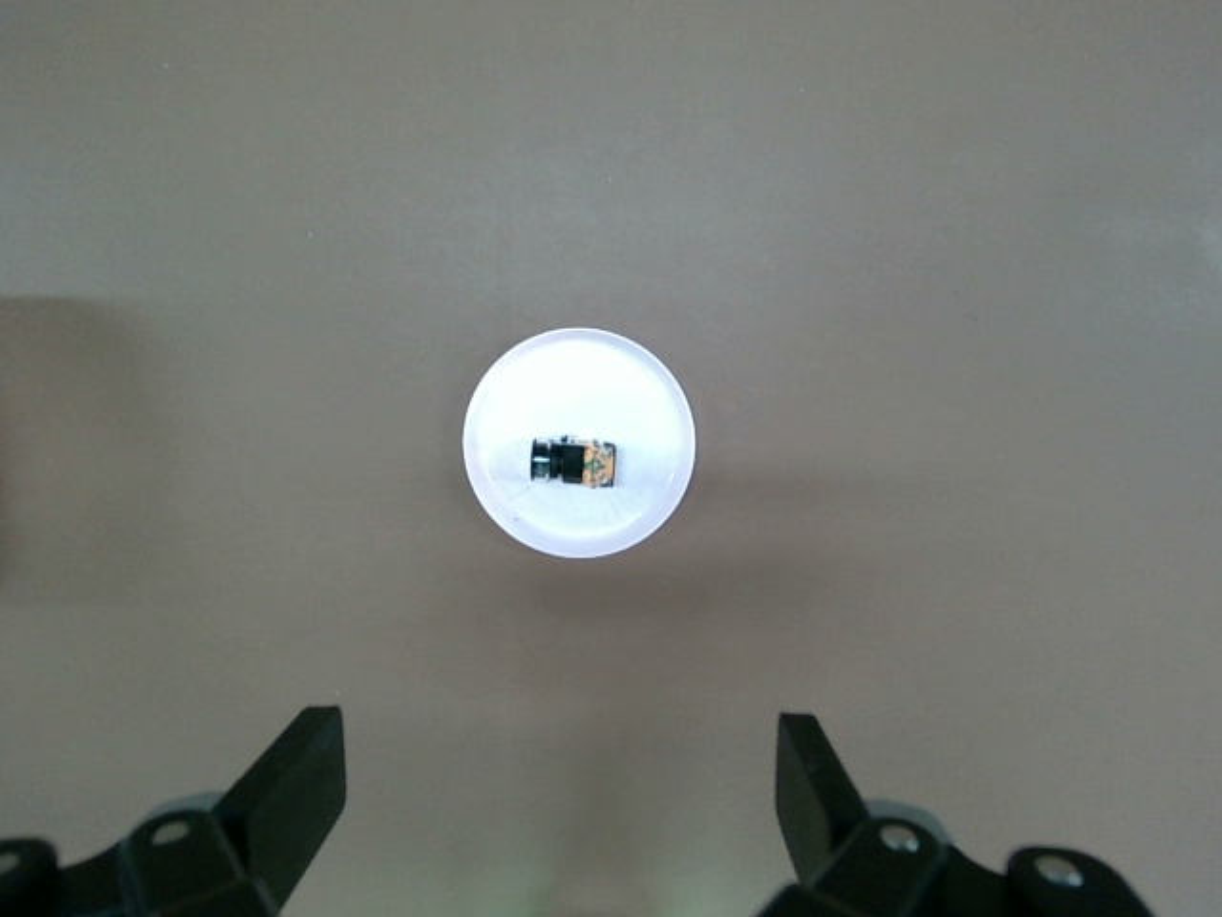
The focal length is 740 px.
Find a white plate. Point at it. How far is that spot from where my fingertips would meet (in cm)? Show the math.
Where the fingertips would meet: pixel (567, 730), depth ≈ 16.4 cm
White plate: pixel (587, 383), depth ≈ 59.9 cm
Forward = object depth − fingertip depth = 59.9 − 16.4 = 43.5 cm
Right of the fingertips ≈ -1.2 cm
Down from the fingertips ≈ -12.3 cm
Straight-line distance = √(forward² + right² + down²) = √(43.5² + (-1.2)² + (-12.3)²) = 45.2 cm
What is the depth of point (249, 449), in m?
0.611
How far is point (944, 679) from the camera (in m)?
0.639
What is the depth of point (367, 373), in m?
0.601
